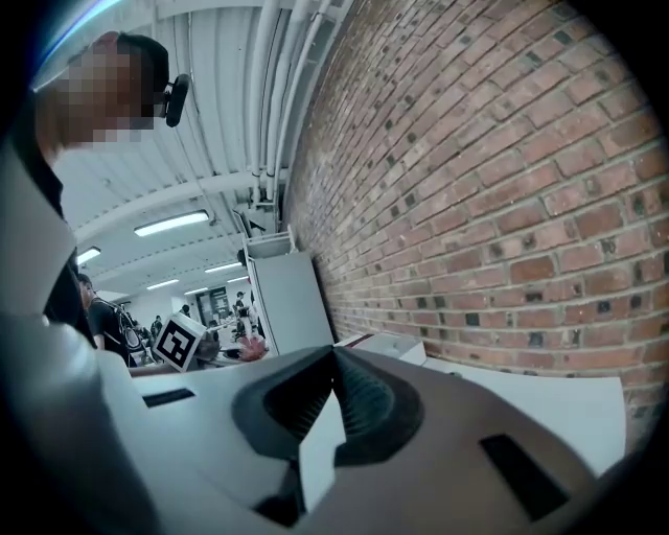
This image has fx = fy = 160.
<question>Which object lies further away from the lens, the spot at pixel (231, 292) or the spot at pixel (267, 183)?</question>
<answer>spot at pixel (231, 292)</answer>
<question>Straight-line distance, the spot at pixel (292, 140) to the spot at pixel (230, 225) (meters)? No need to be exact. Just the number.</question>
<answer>2.2</answer>
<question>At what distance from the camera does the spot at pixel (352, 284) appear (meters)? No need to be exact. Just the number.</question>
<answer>1.0</answer>
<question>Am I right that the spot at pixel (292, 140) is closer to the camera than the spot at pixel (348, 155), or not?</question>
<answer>No.</answer>
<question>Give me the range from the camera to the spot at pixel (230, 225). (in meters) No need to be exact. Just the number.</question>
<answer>2.8</answer>
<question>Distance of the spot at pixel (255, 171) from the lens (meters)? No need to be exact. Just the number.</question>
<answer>1.4</answer>
